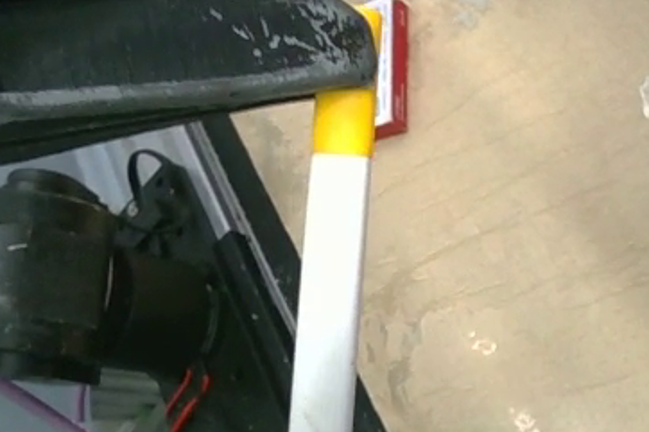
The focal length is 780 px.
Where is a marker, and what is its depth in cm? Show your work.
Pixel: (327, 373)
Edges: (296, 338), (357, 342)
Size in the image = sqrt((357 - 296)**2 + (342 - 338)**2) = 61 px
Physical size ~ 1.2 cm
Depth = focal length * physical size / size in the image = 780 * 1.2 / 61 = 15.3 cm
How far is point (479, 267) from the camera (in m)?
0.341
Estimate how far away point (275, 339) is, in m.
0.403
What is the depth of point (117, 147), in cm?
51.2
